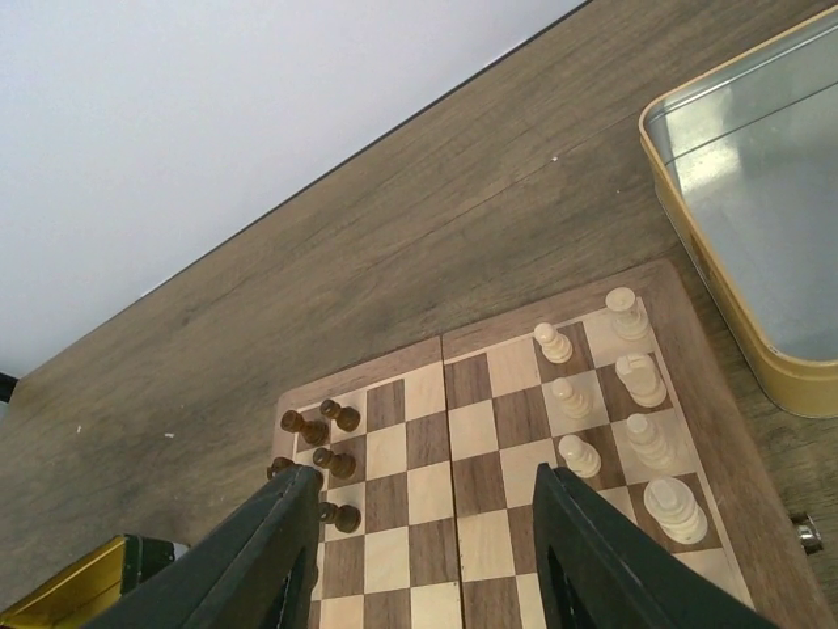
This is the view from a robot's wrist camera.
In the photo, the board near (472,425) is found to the right of the gripper.
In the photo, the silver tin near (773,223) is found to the right of the gripper.
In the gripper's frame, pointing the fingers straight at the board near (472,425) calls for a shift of 2.8 cm right and 10.9 cm down.
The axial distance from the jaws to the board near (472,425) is 16.6 cm.
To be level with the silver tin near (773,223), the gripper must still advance 20.8 cm.
